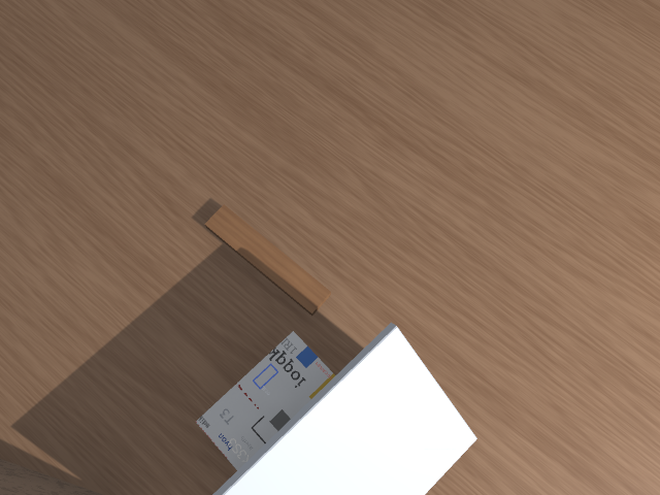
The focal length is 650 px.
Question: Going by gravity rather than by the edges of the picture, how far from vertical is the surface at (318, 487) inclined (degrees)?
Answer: 49°.

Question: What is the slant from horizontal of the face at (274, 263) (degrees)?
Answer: 0°.

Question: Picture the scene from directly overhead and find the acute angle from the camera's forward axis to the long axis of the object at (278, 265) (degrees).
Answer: 48°.

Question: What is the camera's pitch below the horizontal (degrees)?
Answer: 71°.

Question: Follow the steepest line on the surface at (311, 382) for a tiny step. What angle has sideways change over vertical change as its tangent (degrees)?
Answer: 90°.

